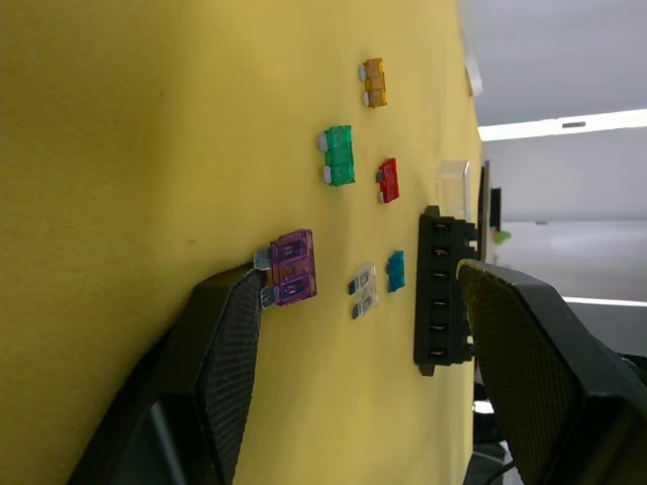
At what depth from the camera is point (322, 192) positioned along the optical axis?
130 mm

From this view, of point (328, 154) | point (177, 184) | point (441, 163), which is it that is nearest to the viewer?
point (177, 184)

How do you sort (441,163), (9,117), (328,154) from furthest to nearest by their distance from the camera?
(441,163), (328,154), (9,117)

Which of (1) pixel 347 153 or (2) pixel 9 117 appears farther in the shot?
(1) pixel 347 153

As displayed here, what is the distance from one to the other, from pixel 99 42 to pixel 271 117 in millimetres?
46

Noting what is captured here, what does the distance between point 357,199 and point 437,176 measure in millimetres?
173

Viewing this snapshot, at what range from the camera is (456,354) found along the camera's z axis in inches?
9.76

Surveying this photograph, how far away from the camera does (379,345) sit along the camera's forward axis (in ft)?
0.62

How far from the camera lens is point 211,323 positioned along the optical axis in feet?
0.20

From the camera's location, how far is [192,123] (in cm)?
7.7

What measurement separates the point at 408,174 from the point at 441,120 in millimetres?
117

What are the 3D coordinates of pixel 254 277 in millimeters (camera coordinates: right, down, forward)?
(-15, 7, 85)

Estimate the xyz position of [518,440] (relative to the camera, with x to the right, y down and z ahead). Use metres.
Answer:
(0.034, 0.034, 0.069)

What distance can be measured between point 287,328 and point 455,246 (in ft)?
0.57

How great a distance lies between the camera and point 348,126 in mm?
131

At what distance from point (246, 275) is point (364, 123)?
0.10m

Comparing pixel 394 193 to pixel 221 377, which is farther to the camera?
pixel 394 193

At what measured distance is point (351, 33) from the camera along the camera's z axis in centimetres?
14.8

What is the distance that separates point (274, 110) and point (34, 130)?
5.9 centimetres

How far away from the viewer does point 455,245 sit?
256mm

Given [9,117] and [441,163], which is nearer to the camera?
[9,117]

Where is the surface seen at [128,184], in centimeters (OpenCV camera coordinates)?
(-3.3, -1.0, 6.5)

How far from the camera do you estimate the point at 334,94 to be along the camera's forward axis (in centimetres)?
13.6
